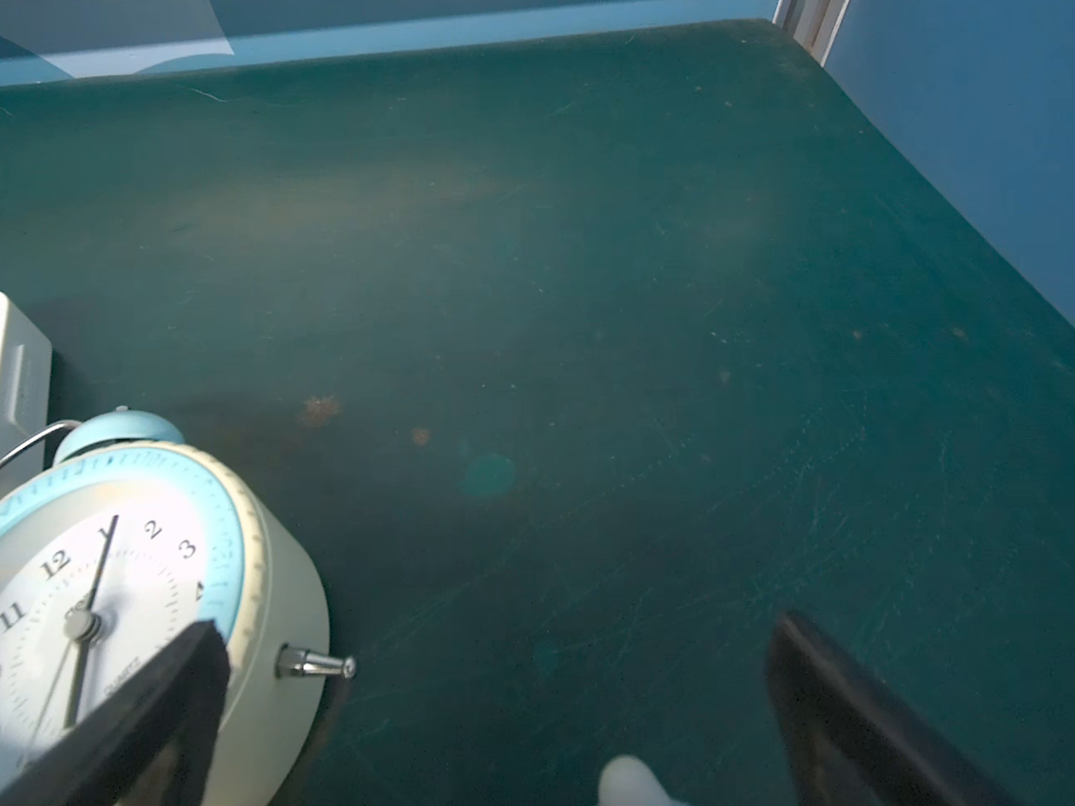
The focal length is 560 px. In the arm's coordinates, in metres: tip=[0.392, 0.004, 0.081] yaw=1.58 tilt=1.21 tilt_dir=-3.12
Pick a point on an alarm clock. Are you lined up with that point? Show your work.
Alarm clock: at (128, 546)
Going straight down, the gripper lands at: (484, 759)
Error right in the image ≈ -0.088 m
Error up in the image ≈ 0.034 m
Image right, in the arm's axes = (cos(yaw), sin(yaw)) = (cos(1.58), sin(1.58)) = (-0.009, 1.000)
Image up, in the arm's axes = (-sin(yaw), cos(yaw)) = (-1.000, -0.009)
Move = error right × image right + error up × image up = -0.088 × (-0.009, 1.000) + 0.034 × (-1.000, -0.009) = (-0.033, -0.088) m
Target = tip + move = (0.392, 0.004) + (-0.033, -0.088) = (0.359, -0.084) m
Distance to move = √((-0.033)² + (-0.088)²) = 0.094 m
Lined up (within 0.02 m)? 0.094 ≥ 0.02, so no
